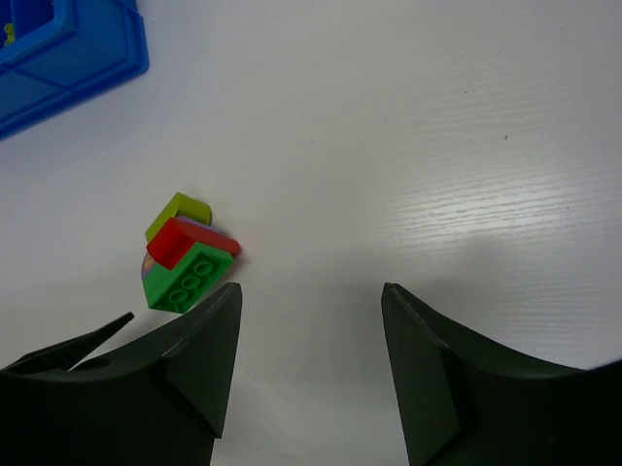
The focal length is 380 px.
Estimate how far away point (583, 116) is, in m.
0.222
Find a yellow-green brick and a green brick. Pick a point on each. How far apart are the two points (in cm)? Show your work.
Yellow-green brick: pixel (182, 206), depth ≈ 29.6 cm
Green brick: pixel (204, 264), depth ≈ 27.6 cm
Gap in the image plane ≈ 5.0 cm
Depth gap = 29.6 − 27.6 = 2.0 cm
Straight-line distance = √(gap in the image plane² + depth gap²) = √(5.0² + 2.0²) = 5.4 cm
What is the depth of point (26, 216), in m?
0.414
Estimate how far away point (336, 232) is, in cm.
27.8
